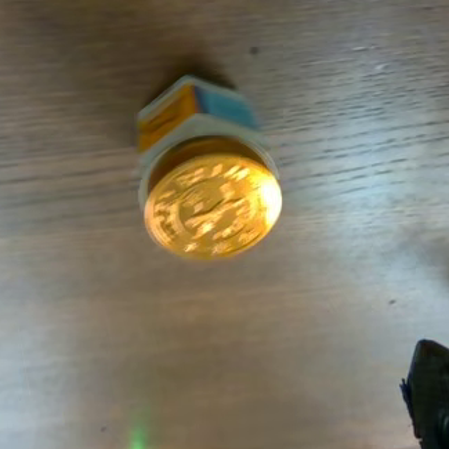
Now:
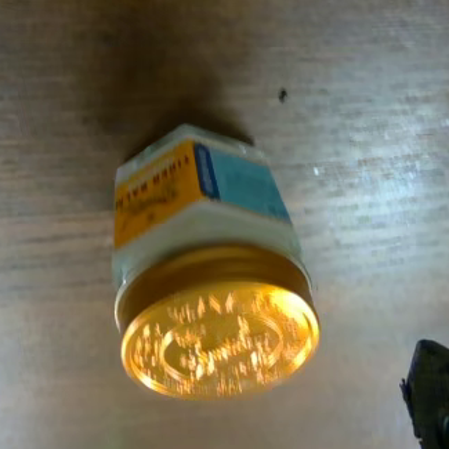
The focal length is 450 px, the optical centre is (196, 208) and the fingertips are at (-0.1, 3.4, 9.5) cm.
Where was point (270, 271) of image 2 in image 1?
[244, 152]
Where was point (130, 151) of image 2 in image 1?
[147, 98]
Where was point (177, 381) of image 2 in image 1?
[186, 238]
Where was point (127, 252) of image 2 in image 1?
[148, 153]
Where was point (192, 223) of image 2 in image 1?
[191, 127]
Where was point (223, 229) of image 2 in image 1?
[212, 129]
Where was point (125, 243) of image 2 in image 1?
[146, 149]
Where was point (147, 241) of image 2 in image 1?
[161, 143]
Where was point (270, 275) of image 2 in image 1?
[244, 153]
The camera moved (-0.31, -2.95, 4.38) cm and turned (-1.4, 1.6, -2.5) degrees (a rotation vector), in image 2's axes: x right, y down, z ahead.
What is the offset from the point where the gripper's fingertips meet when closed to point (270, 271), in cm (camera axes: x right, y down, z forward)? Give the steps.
In image 1: (244, 152)
Lens distortion: small
With the camera's turn undone = (244, 152) rotated by (1.4, -1.6, 2.5) degrees = (234, 143)
Parallax in y = 143 - 271 = -128 px
Pixels from centre = 143 - 208 = -65 px
Depth = (focal length * move down - pixels from centre * move ahead) / parallax = (450 * (-2.95) - (-65) * 4.38) / (-128) = (-1327.5 - (-284.7)) / (-128) = -1042.8 / (-128) = 8.1 cm
Right of the camera = (x - centre x) * depth / focal length = (270 - 196) * 8.1 / 450 = 1.3 cm
Down from the camera = (y - centre y) * depth / focal length = (271 - 208) * 8.1 / 450 = 1.1 cm
From the fingertips = (right, down, depth) - fingertips = (1.3, 1.1, 8.1) - (-0.1, 3.4, 9.5) = (1.4, -2.3, -1.4) cm
Between the fingers? no
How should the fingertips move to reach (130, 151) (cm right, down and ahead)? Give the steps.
In image 1: (147, 98)
Lens distortion: small
With the camera's turn undone = (147, 98) rotated by (1.4, -1.6, 2.5) degrees = (139, 84)
Parallax in y = 84 - 151 = -67 px
Pixels from centre = 84 - 208 = -124 px
Depth = (focal length * move down - pixels from centre * move ahead) / parallax = (450 * (-2.95) - (-124) * 4.38) / (-67) = (-1327.5 - (-543.12)) / (-67) = -784.38 / (-67) = 11.7 cm
Right of the camera = (x - centre x) * depth / focal length = (130 - 196) * 11.7 / 450 = -1.7 cm
Down from the camera = (y - centre y) * depth / focal length = (151 - 208) * 11.7 / 450 = -1.5 cm
From the fingertips = (right, down, depth) - fingertips = (-1.7, -1.5, 11.7) - (-0.1, 3.4, 9.5) = (-1.6, -4.9, 2.2) cm
Between the fingers? no
